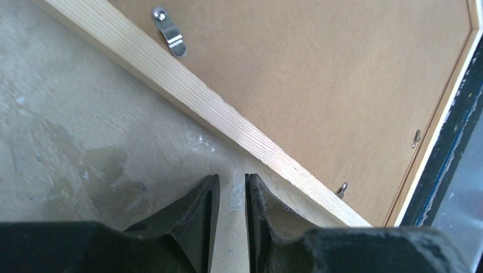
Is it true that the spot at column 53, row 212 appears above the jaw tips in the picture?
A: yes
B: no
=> B
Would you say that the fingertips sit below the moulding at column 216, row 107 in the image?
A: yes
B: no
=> A
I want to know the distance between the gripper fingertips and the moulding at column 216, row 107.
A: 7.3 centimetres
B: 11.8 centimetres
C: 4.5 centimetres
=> C
